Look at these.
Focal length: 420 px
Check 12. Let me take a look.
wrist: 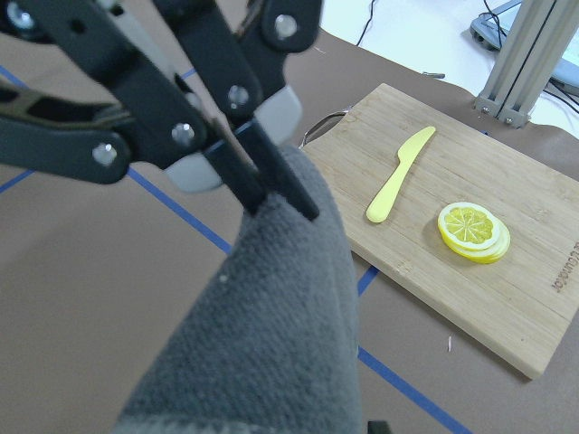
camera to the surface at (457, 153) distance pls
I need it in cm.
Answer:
50.4 cm
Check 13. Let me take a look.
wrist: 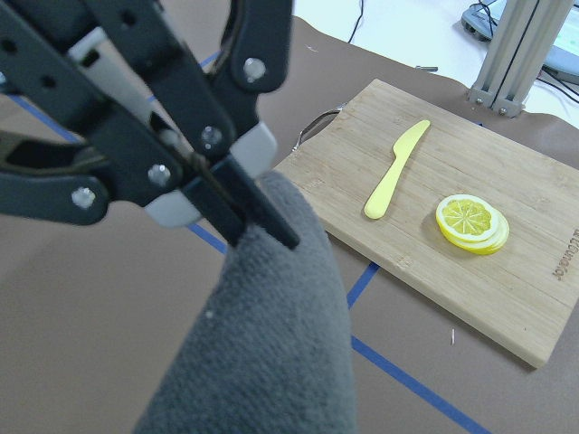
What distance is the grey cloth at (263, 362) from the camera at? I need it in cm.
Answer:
10.9 cm
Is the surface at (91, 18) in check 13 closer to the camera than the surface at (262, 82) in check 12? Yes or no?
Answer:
yes
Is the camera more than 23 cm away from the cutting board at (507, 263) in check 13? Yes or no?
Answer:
yes
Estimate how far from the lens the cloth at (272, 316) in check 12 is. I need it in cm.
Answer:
11.3 cm
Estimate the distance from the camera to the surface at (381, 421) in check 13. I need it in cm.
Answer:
34.3 cm
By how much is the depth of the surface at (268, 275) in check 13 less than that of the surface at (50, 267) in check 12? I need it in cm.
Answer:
30.6 cm
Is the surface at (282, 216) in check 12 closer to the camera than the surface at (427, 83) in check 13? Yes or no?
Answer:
yes
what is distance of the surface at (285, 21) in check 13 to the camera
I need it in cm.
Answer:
10.9 cm
